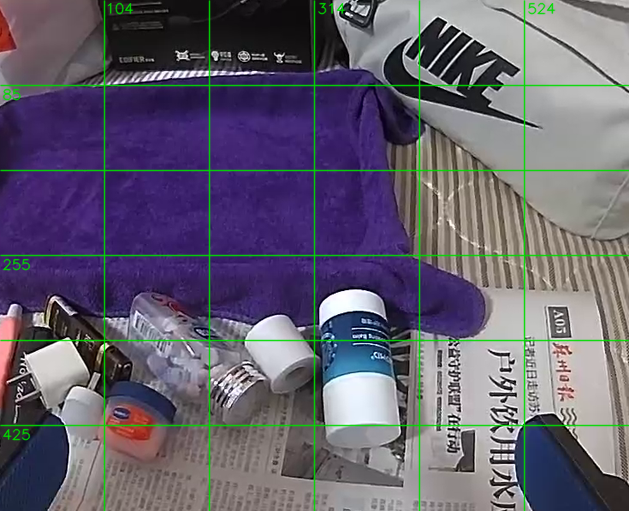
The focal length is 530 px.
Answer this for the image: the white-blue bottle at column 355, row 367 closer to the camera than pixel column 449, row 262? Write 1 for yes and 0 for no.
1
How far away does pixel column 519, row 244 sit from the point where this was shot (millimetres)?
334 mm.
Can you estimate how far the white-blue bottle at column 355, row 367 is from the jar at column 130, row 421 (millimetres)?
113 mm.
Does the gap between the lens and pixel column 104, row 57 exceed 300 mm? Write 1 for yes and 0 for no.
1
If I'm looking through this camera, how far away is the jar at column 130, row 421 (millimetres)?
238 mm.
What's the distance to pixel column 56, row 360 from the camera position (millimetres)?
252 mm.
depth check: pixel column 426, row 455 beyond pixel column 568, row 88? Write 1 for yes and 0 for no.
0
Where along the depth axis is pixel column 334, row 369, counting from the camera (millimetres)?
246 mm.
